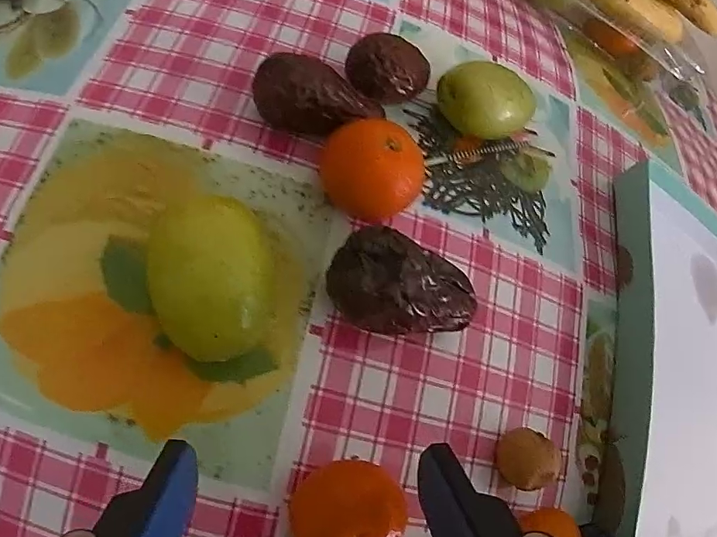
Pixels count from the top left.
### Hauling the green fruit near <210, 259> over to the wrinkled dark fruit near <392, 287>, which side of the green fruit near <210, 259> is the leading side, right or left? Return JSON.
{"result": "right"}

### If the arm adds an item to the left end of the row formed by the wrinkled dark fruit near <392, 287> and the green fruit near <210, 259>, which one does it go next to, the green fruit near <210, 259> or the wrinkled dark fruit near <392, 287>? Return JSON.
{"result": "the green fruit"}

